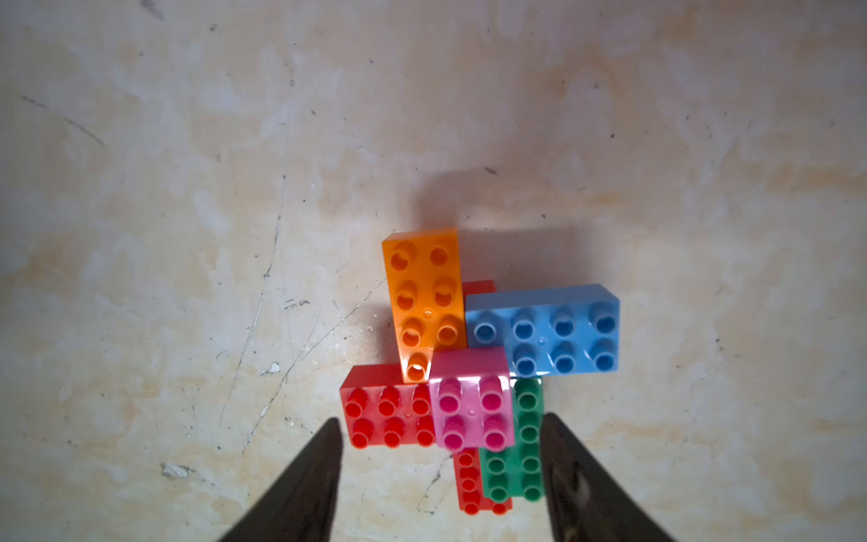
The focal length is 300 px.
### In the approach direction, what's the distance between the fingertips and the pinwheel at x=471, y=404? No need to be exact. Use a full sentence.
The axial distance from the jaws to the pinwheel at x=471, y=404 is 2 centimetres.

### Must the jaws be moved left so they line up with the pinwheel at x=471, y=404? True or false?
false

